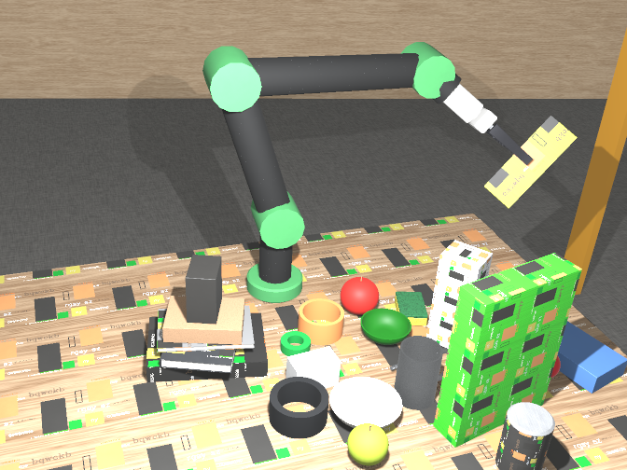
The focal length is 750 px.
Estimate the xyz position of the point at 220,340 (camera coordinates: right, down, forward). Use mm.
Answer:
(-169, 193, 1354)

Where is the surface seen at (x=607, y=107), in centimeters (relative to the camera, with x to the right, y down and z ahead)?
(101.2, -43.8, 258.0)

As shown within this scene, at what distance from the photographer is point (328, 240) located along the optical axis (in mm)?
1824

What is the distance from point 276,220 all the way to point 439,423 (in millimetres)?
502

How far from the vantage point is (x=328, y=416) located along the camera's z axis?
1.307 m

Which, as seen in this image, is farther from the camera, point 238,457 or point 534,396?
point 534,396

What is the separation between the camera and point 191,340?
53.26 inches

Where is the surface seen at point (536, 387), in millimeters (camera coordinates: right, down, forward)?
(393, 269, 1320)

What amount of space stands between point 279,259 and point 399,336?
0.293 metres

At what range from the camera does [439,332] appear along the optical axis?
1.476m

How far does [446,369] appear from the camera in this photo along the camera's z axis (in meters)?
1.231

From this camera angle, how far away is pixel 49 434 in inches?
48.50

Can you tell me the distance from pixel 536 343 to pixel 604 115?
1.611 meters

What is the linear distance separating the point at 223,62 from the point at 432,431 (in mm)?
742

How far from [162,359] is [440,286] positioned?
1.761 feet

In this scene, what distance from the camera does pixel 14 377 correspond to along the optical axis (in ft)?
4.407

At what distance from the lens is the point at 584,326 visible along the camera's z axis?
1580mm

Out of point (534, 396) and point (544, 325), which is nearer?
point (544, 325)

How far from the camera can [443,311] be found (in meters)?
1.450

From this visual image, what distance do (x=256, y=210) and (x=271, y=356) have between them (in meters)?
0.304
